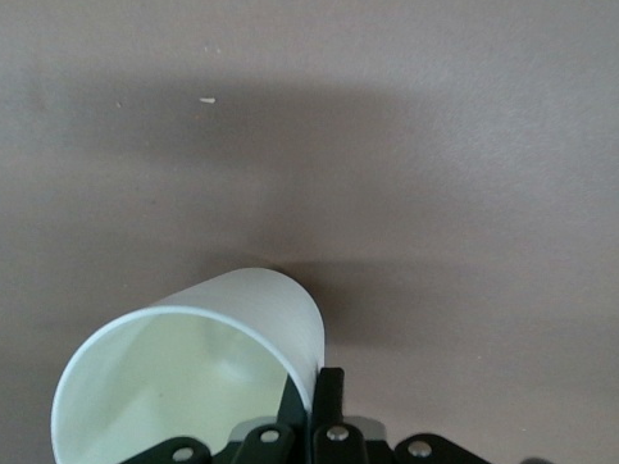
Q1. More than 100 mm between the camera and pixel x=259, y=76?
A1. yes

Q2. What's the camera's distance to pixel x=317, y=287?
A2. around 221 mm

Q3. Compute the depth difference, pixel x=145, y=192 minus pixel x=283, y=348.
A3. around 81 mm

